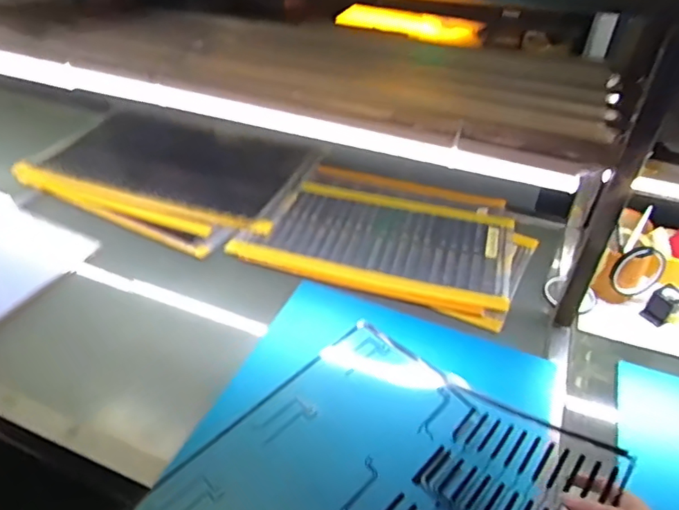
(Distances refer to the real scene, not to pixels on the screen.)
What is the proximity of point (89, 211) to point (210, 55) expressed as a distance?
439 mm

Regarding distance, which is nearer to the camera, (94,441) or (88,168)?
(94,441)

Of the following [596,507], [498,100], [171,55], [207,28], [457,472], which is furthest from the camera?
[207,28]

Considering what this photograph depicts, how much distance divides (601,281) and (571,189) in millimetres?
260

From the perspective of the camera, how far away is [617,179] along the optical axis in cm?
74.4

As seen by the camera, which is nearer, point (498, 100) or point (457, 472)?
point (457, 472)

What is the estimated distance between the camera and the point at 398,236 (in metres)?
1.080

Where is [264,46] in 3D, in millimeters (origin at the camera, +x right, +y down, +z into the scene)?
(-143, -395, 999)

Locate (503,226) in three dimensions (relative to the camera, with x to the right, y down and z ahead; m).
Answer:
(0.343, -0.060, 1.116)

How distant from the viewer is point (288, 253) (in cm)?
102.2

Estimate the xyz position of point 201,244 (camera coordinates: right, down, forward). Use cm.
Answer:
(-27.2, -2.0, 103.4)

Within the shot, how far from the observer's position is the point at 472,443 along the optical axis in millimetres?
710

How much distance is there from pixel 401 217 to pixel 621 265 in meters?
0.427

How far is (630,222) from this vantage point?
1.033 metres

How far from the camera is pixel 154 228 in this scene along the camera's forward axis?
3.646ft

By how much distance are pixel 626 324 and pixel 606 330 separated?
0.045 meters

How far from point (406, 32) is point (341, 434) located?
80.44 inches

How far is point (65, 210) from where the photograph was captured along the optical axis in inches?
44.29

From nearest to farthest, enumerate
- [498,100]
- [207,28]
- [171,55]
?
1. [498,100]
2. [171,55]
3. [207,28]

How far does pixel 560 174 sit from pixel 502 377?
35.3 cm

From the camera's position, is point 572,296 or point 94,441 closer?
point 94,441

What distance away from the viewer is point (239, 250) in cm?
101.3

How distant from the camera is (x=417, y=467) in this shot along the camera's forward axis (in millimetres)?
692
